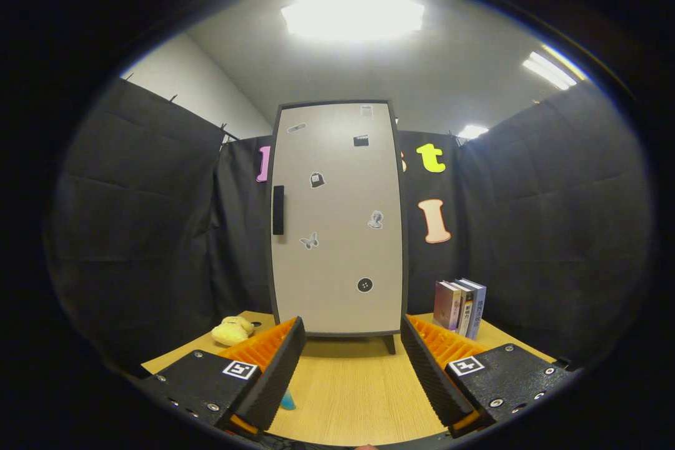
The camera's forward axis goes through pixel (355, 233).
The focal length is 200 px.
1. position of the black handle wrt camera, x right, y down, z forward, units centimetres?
(-19.4, -6.7, 49.4)
